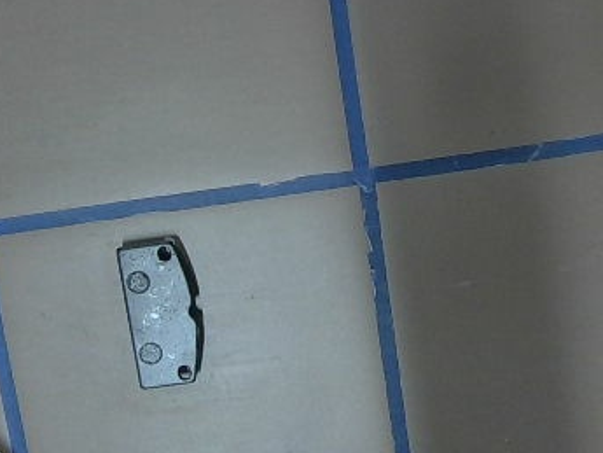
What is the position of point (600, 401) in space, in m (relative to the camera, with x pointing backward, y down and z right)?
(-0.501, 0.109, 0.186)

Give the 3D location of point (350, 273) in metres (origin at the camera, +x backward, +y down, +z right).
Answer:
(-0.494, 0.029, 0.030)

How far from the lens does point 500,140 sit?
0.477m

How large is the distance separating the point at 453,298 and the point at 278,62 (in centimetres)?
17.7

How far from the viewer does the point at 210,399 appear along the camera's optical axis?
1.676 feet

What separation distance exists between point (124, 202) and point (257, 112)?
97 mm

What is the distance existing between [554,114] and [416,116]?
8.2cm

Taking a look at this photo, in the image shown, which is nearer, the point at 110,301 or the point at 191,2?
the point at 191,2

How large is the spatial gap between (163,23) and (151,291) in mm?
158

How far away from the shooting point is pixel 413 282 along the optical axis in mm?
493

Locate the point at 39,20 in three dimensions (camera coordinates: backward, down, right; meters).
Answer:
(-0.476, -0.121, -0.153)

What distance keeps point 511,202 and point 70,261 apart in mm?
269

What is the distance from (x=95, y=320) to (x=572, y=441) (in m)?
0.306

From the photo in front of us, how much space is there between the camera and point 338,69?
1.556ft

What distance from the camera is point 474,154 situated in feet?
1.573

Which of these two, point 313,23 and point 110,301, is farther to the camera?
point 110,301

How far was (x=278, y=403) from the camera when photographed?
0.510 metres

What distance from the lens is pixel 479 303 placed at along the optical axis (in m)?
0.494

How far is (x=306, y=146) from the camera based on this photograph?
1.583 ft

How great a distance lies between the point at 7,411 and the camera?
0.517m
